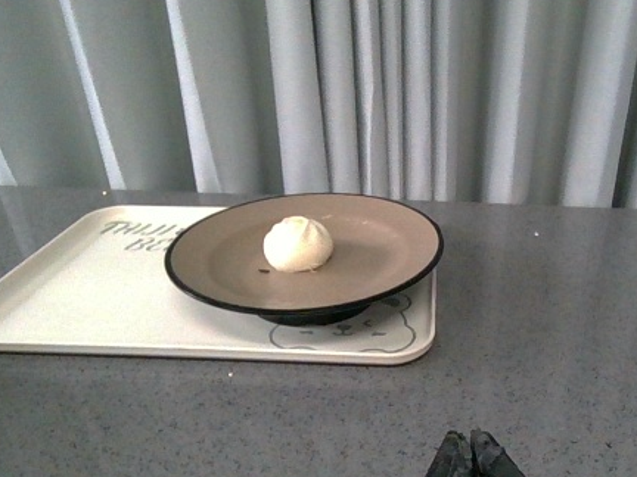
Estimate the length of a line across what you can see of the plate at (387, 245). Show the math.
Actual size ≈ 21.2 cm
Opposite edges: (165, 259), (438, 259)
Size in pixels = 438 - 165 = 273 px
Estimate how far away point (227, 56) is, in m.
0.630
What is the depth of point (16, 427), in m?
0.359
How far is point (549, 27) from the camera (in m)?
0.598
